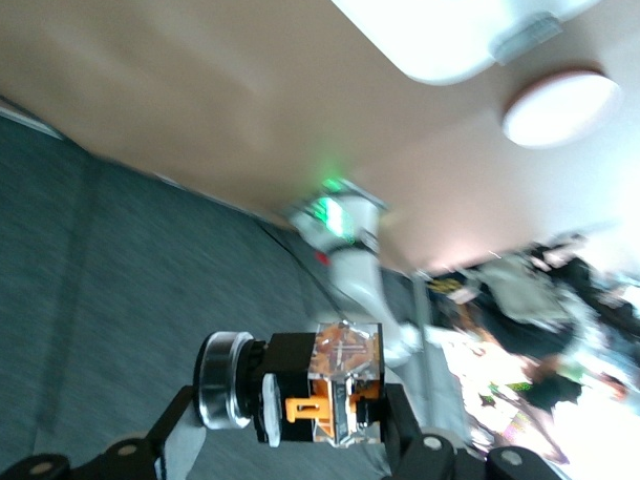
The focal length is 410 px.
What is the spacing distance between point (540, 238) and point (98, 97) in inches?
52.61

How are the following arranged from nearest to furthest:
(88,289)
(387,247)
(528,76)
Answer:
(528,76) → (88,289) → (387,247)

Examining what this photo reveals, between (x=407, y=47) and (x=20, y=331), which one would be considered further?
(x=20, y=331)

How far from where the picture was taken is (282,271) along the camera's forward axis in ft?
3.684

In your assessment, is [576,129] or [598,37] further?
[576,129]

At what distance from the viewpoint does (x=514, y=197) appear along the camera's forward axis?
1088 millimetres

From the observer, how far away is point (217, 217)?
101.0 cm

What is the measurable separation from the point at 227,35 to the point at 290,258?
66.6 cm

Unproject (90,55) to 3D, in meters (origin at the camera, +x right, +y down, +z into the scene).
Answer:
(-0.340, -0.274, 0.602)

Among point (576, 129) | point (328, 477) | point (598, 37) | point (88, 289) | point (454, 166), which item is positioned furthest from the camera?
point (328, 477)

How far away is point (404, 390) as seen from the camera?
148 mm

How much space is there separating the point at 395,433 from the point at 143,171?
0.886m

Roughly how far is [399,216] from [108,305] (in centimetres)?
76.1

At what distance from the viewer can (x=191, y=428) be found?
14.0 cm

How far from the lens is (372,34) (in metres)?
0.427

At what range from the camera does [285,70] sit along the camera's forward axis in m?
0.652

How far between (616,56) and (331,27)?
1.558 ft

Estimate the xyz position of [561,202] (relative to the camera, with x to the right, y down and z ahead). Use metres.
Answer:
(0.672, -0.105, 1.124)

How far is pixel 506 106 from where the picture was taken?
758 mm

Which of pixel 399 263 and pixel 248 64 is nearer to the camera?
pixel 248 64

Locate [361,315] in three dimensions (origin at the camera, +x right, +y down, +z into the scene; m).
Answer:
(0.093, 0.170, 0.911)

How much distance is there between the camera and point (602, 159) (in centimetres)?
94.0

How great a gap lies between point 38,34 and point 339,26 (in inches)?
16.60
